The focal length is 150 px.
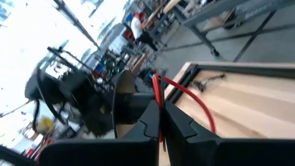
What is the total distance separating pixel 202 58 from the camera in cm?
240.1

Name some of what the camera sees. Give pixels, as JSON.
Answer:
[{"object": "thin red wire", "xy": [158, 99]}]

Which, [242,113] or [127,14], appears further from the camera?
[127,14]

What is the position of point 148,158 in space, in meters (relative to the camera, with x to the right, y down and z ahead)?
(0.000, 0.018, 0.034)

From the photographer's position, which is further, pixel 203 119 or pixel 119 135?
pixel 203 119

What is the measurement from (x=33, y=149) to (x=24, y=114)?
37.07 inches

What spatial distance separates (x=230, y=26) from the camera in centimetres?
231.7

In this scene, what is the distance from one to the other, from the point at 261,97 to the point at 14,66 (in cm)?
456.2

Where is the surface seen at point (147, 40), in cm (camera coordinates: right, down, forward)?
(3.0, -132.8, 483.9)

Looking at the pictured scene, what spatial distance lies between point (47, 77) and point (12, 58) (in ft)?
13.397

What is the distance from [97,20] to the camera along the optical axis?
4.749 m

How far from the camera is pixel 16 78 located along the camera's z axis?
11.924 ft

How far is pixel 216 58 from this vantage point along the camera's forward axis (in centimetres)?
209.3

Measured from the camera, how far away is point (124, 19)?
5.041 m

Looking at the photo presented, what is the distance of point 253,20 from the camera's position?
1.944m

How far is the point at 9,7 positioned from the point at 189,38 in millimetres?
3254

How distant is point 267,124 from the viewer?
1.017 feet

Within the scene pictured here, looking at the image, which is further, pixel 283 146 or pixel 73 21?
pixel 73 21
